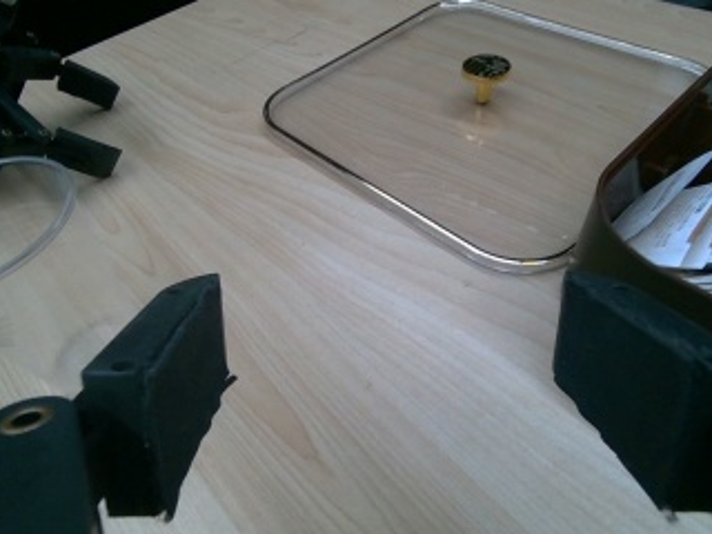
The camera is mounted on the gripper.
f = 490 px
[request] Based on this photo, what's the distance between the brown box at (633, 167) and point (301, 30)?
A. 73.6 cm B. 34.7 cm
[reply] B
[request] Depth of point (301, 30) from the viewer?
A. 14.7 cm B. 25.8 cm C. 45.3 cm
[reply] C
[request] Need depth of the brown box at (633, 167) from the camera.
A. 11.9 cm B. 21.2 cm
[reply] B
[request] From the camera's point of view, which is nearer: point (688, 32) or point (268, 250)?
A. point (268, 250) B. point (688, 32)
[reply] A
[request] Kindly provide the distance between point (305, 212) and point (268, 250).
A. 5.4 cm B. 8.2 cm C. 3.5 cm
[reply] C
[request] What's the front-to-back distance from point (434, 455) to point (323, 203), relative to the camera?
A. 5.3 cm B. 2.7 cm C. 10.2 cm D. 1.4 cm
[reply] C
[request] How far is point (659, 94) from me, looking through this camera?
A. 33.8 cm B. 18.3 cm C. 62.3 cm
[reply] A
